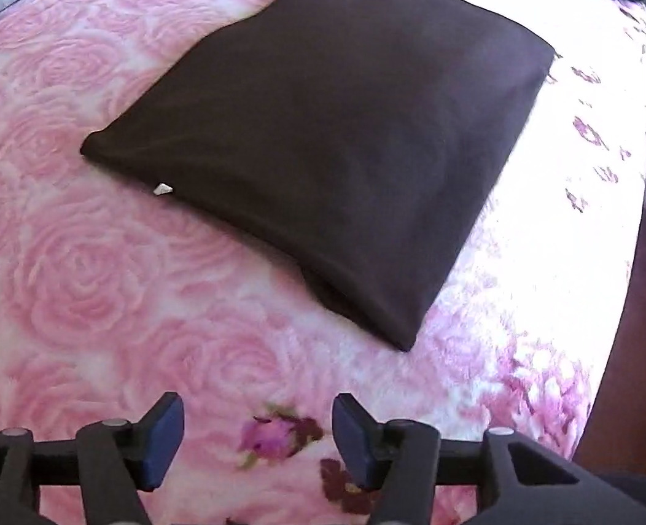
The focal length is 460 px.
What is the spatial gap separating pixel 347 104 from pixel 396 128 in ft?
0.18

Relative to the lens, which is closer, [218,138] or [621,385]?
[218,138]

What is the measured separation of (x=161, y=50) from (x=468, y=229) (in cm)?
38.4

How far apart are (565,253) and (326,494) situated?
320mm

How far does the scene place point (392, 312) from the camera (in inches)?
13.72

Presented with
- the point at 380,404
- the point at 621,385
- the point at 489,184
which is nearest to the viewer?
the point at 380,404

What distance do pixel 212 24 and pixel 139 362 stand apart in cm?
41.6

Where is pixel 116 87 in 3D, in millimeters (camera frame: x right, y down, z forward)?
(-214, -193, 431)

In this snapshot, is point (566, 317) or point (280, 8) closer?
point (566, 317)

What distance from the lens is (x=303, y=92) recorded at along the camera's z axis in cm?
44.8

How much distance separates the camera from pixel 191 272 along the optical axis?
1.122 ft

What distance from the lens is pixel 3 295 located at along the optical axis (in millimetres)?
306

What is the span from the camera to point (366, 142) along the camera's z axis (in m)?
0.43

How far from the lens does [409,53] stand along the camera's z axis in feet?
1.68

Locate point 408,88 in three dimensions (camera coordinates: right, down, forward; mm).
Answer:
(98, -192, 476)

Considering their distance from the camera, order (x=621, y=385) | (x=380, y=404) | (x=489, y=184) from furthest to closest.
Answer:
(x=621, y=385) > (x=489, y=184) > (x=380, y=404)

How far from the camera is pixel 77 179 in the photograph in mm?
370

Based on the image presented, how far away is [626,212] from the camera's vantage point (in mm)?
463

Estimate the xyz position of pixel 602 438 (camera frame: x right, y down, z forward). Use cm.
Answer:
(68.6, 39.5, 89.1)

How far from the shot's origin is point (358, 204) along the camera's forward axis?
0.39 metres

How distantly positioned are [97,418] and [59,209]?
7.57 inches

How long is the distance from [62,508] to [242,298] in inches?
7.91

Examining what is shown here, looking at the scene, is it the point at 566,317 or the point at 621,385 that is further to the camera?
the point at 621,385
